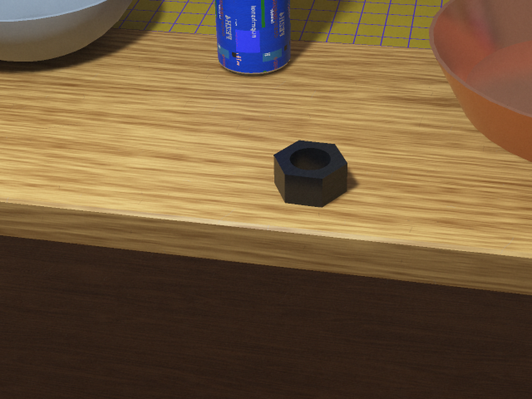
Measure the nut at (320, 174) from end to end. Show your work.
True size: about 4.3 cm
Endpoints: (274, 174), (347, 174)
Size in the image = 347 - 274 = 73 px
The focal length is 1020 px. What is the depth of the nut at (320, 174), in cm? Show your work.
Depth = focal length * true size / size in the image = 1020 * 4.3 / 73 = 60.1 cm
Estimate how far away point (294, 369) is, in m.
1.417
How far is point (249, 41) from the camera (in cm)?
70.7
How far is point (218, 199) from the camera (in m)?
0.603
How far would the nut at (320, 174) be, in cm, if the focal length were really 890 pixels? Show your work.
Depth = focal length * true size / size in the image = 890 * 4.3 / 73 = 52.4 cm
